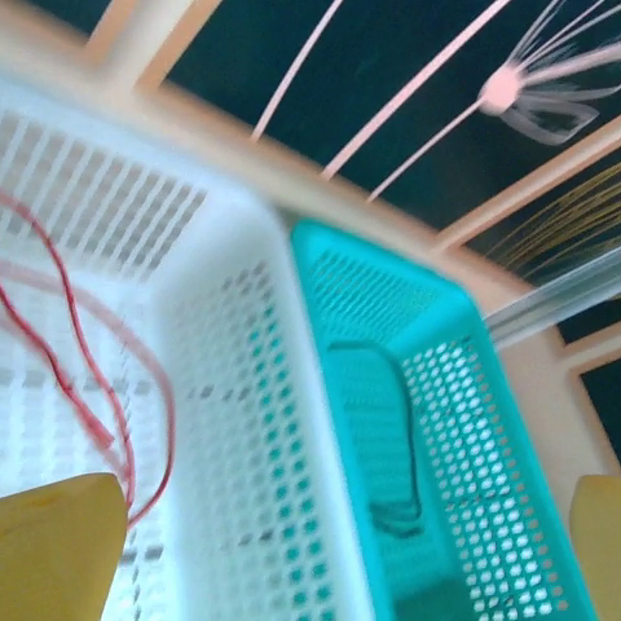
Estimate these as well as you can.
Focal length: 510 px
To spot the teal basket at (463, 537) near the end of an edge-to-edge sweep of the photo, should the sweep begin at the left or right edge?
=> left
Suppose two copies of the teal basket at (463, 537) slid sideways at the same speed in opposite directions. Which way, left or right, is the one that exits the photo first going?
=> right
